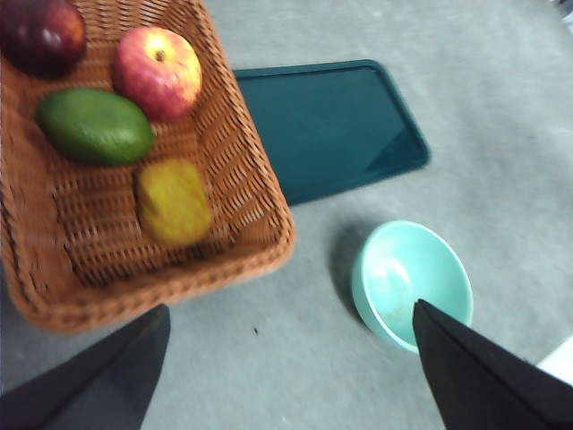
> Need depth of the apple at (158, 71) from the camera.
about 32.4 centimeters
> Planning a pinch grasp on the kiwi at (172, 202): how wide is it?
about 5.3 centimeters
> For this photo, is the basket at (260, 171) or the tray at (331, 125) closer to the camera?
the basket
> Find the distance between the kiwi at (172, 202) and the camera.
about 30.9 centimeters
